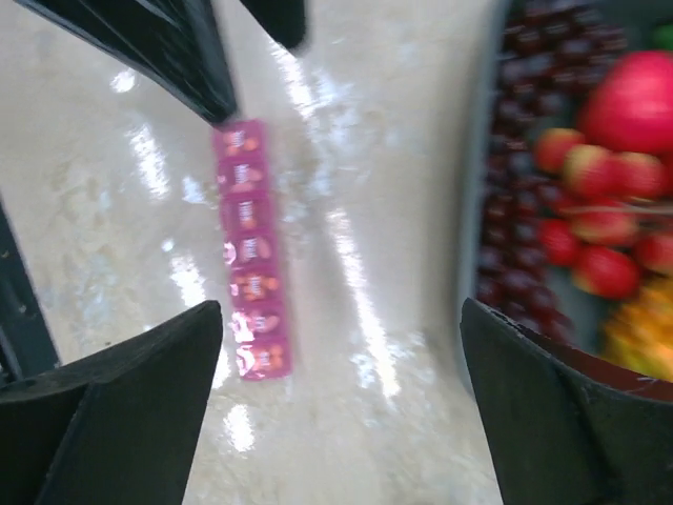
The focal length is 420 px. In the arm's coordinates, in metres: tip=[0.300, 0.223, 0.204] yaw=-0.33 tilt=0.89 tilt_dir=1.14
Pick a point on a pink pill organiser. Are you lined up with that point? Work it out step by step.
Pink pill organiser: pixel (258, 325)
Going straight down, the gripper lands at: (316, 283)
Offset right in the image ≈ -0.046 m
Offset up in the image ≈ -0.030 m
Image right, in the arm's axes = (cos(yaw), sin(yaw)) = (cos(-0.33), sin(-0.33)) = (0.946, -0.324)
Image up, in the arm's axes = (-sin(yaw), cos(yaw)) = (0.324, 0.946)
Move = offset right · image right + offset up · image up = -0.046 · (0.946, -0.324) + (-0.030) · (0.324, 0.946) = (-0.053, -0.013) m
New position = tip + move = (0.300, 0.223) + (-0.053, -0.013) = (0.247, 0.210) m
Distance to move = √((-0.053)² + (-0.013)²) = 0.055 m
Lined up (within 0.02 m)? 0.055 ≥ 0.02, so no
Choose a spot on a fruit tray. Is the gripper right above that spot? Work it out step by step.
Fruit tray: pixel (636, 18)
Going straight down, the gripper lands at: (316, 283)
Offset right in the image ≈ 0.267 m
Offset up in the image ≈ 0.221 m
Image right, in the arm's axes = (cos(yaw), sin(yaw)) = (cos(-0.33), sin(-0.33)) = (0.946, -0.324)
Image up, in the arm's axes = (-sin(yaw), cos(yaw)) = (0.324, 0.946)
Move = offset right · image right + offset up · image up = 0.267 · (0.946, -0.324) + 0.221 · (0.324, 0.946) = (0.324, 0.123) m
New position = tip + move = (0.300, 0.223) + (0.324, 0.123) = (0.624, 0.346) m
Distance to move = √(0.324² + 0.123²) = 0.347 m
Lined up (within 0.02 m)? 0.347 ≥ 0.02, so no
